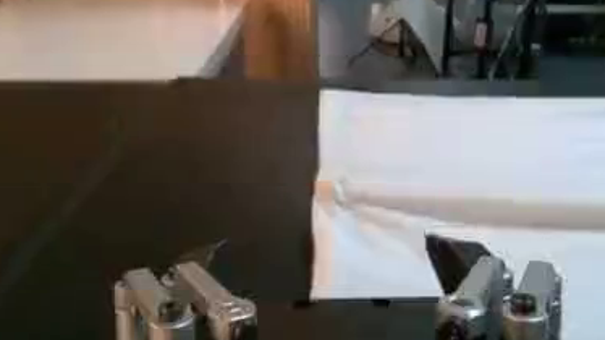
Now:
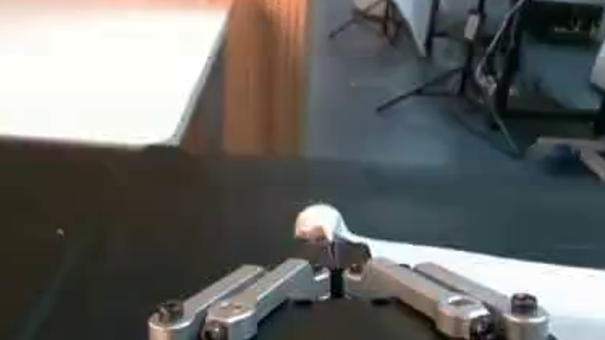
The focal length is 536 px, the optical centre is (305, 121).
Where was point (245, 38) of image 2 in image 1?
[261, 39]
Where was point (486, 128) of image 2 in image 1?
hidden
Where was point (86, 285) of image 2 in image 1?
[137, 147]
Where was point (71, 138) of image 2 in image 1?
[118, 80]
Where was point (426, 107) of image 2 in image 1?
hidden
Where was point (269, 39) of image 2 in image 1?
[282, 40]
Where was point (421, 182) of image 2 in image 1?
[398, 87]
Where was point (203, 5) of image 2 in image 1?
[221, 6]
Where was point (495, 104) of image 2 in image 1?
hidden
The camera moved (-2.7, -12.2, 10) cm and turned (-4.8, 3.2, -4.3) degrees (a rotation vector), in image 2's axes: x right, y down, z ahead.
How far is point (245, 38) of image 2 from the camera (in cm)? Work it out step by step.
Same point in image 1: (261, 39)
Lens distortion: small
Without the rotation = (261, 39) rotated by (4.8, -3.2, 4.3) degrees = (238, -13)
Disparity in y = -13 - 38 = -51 px
Pixels from centre = -13 - 121 = -134 px
Depth = (focal length * move down - pixels from centre * move ahead) / disparity = (536 * (-12.2) - (-134) * 10) / (-51) = (-6539.2 - (-1340)) / (-51) = -5199.2 / (-51) = 101.9 cm
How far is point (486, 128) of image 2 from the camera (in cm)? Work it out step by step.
Same point in image 1: hidden, so can't triangulate
Estimated depth ≈ 236.0 cm
